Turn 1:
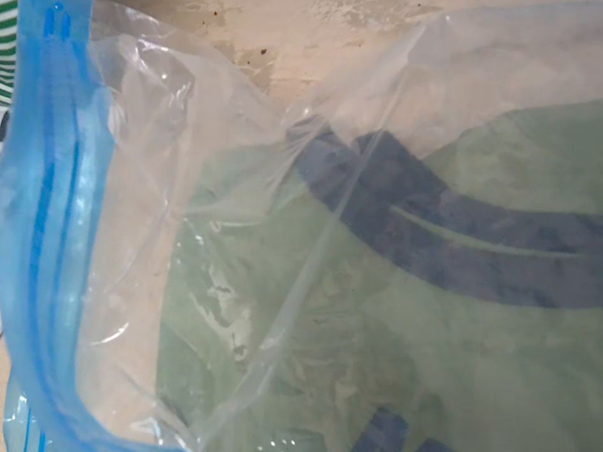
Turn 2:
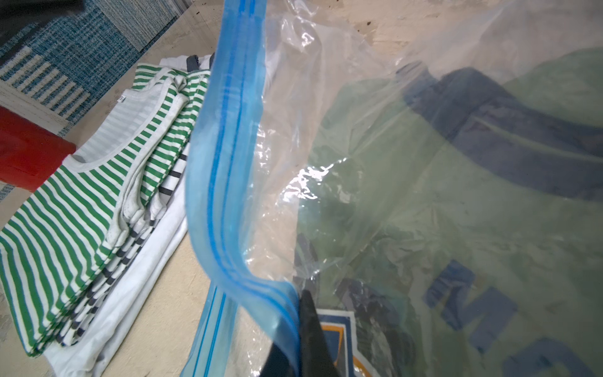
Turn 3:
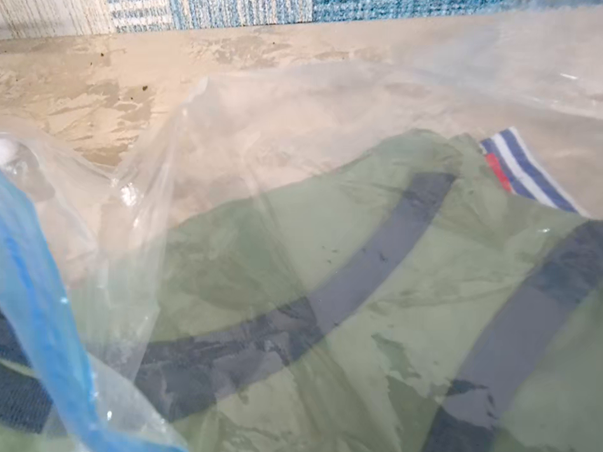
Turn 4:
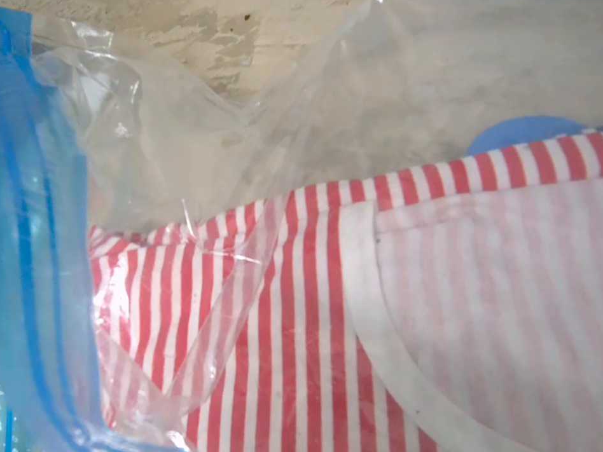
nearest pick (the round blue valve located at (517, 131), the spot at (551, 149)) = The spot at (551, 149)
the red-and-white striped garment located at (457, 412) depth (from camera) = 15.2 cm
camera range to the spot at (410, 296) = 17.0 cm
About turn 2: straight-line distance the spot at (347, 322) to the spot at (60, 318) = 23.4 cm
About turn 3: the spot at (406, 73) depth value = 33.4 cm
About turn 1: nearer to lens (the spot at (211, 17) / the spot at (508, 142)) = The spot at (508, 142)
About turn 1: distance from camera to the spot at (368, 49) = 33.8 cm
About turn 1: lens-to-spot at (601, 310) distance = 18.7 cm
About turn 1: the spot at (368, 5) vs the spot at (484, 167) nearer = The spot at (484, 167)
